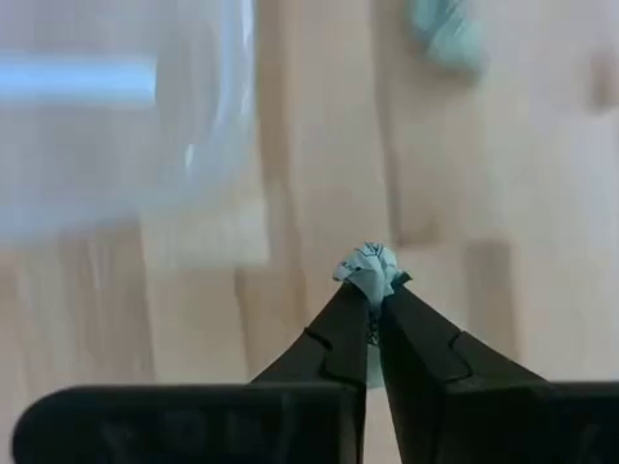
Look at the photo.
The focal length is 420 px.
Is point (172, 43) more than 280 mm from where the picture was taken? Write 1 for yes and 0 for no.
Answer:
0
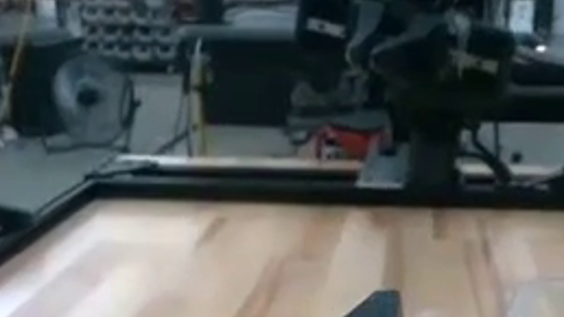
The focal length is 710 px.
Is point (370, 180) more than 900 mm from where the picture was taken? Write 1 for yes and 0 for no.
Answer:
0
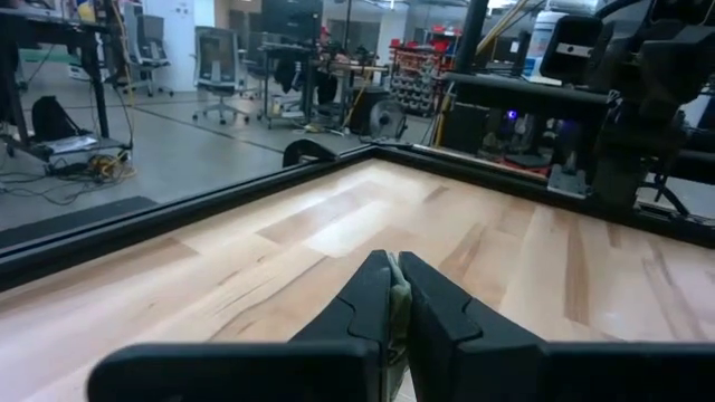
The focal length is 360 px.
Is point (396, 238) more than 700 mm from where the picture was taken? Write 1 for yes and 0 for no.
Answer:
0
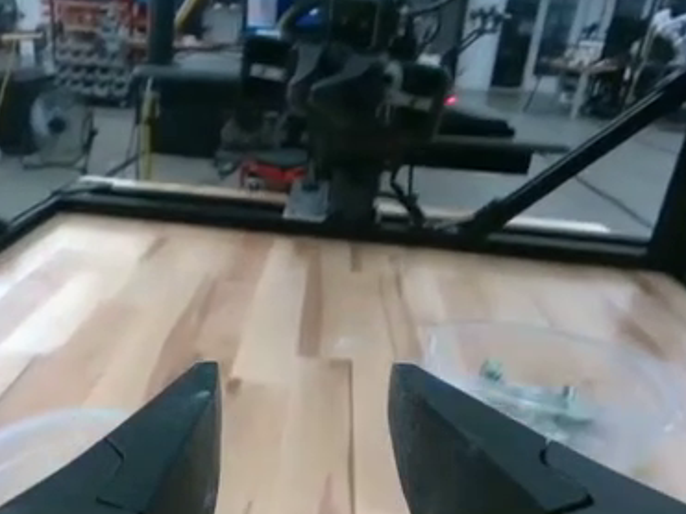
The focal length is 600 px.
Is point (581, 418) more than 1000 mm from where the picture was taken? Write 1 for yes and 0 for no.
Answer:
0
